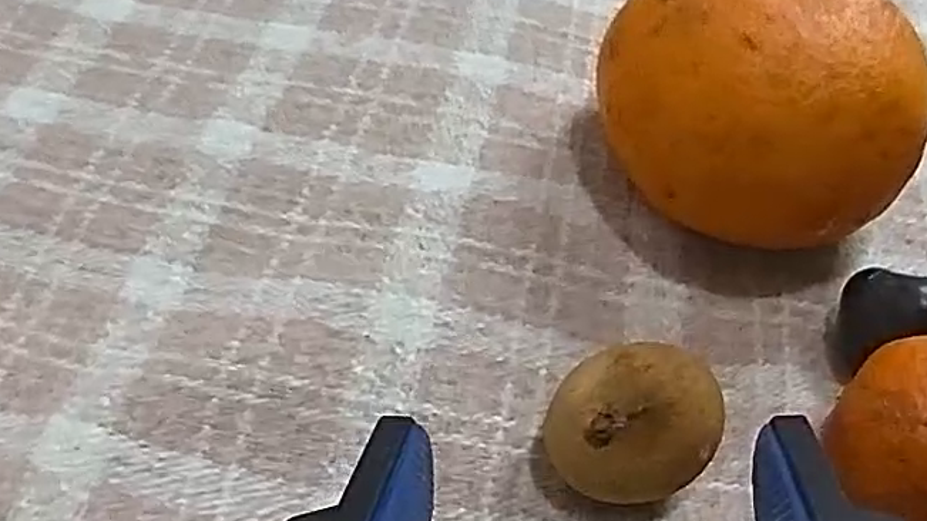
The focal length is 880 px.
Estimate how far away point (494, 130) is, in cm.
19.7
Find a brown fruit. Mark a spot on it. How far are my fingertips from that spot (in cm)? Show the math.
Where the fingertips would meet: at (593, 442), depth: about 13.1 cm
Brown fruit: at (634, 422), depth: about 13.2 cm
Forward = object depth - fingertip depth = 13.2 - 13.1 = 0.1 cm
Right of the fingertips: about 0.6 cm
Down from the fingertips: about -0.3 cm
Straight-line distance = sqrt(forward^2 + right^2 + down^2) = sqrt(0.1^2 + 0.6^2 + (-0.3)^2) = 0.7 cm
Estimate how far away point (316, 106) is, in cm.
18.9
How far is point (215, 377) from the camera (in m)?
0.139
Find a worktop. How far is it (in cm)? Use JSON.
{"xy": [40, 151], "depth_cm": 16.0}
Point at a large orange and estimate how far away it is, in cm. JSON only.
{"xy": [765, 93], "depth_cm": 15.8}
